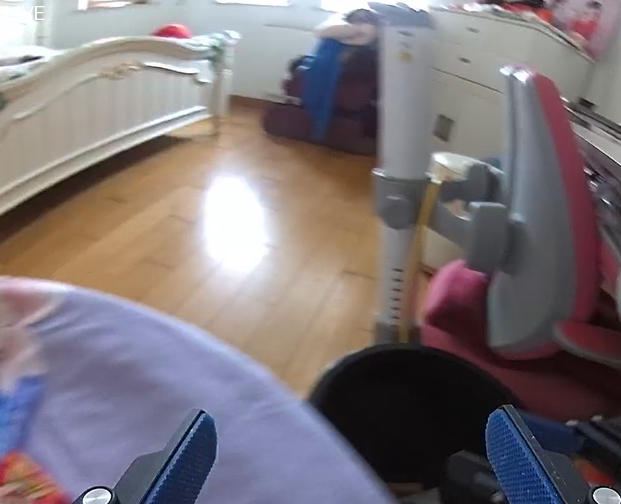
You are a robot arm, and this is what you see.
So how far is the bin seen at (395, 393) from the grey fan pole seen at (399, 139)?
Approx. 0.344 m.

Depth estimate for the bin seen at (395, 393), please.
Approx. 0.459 m.

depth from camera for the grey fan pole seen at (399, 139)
Approx. 0.547 m.

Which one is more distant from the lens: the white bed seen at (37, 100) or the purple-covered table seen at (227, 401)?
The white bed.

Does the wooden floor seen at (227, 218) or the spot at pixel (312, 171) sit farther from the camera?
The spot at pixel (312, 171).

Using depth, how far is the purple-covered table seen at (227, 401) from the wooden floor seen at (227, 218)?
Approx. 1.367 m.

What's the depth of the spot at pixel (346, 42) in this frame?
Approx. 2.194 m.

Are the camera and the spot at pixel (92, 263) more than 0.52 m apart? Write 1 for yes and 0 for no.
1

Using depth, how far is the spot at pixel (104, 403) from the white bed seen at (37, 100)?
Approx. 1.489 m.

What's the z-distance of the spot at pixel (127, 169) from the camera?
Approx. 1.869 m.

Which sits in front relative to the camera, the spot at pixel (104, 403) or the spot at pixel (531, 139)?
The spot at pixel (104, 403).

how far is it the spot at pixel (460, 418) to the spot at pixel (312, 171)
Approx. 1.796 m.

